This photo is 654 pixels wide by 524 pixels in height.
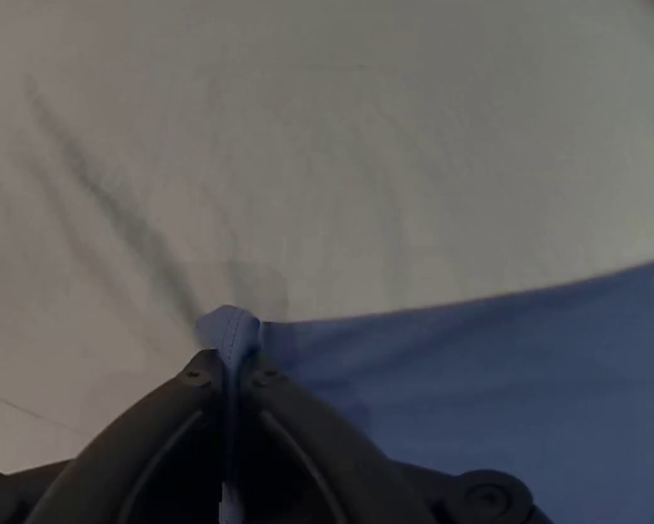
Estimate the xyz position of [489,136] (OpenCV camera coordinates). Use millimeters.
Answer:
(96, -66, 188)

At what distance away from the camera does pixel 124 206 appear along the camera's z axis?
0.149 meters

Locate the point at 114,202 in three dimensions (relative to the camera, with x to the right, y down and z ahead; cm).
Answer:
(-10.2, -2.7, 15.0)

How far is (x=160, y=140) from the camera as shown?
16.9 centimetres

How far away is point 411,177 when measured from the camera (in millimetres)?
170

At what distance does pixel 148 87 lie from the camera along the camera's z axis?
18.9 cm

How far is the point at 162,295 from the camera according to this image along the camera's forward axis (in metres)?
0.133

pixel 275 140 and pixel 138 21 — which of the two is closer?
pixel 275 140

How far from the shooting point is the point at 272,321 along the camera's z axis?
134 millimetres

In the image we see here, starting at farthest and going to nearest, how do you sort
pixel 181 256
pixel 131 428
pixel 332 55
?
pixel 332 55, pixel 181 256, pixel 131 428

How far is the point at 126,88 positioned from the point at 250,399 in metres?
0.209

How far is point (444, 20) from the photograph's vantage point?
0.250 metres

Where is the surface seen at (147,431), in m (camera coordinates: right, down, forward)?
(-0.036, 0.038, 0.066)

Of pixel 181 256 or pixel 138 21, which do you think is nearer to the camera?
pixel 181 256

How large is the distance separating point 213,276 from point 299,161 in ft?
0.231

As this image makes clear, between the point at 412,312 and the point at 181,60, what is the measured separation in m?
0.212

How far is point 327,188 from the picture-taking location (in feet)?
0.535

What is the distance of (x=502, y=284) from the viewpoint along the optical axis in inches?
5.83

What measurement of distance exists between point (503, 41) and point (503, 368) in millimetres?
255

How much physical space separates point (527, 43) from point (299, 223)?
0.888 ft

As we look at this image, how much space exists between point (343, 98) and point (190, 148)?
0.092 metres

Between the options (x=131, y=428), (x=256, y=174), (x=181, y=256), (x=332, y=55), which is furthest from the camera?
(x=332, y=55)

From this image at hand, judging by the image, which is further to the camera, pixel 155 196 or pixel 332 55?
pixel 332 55
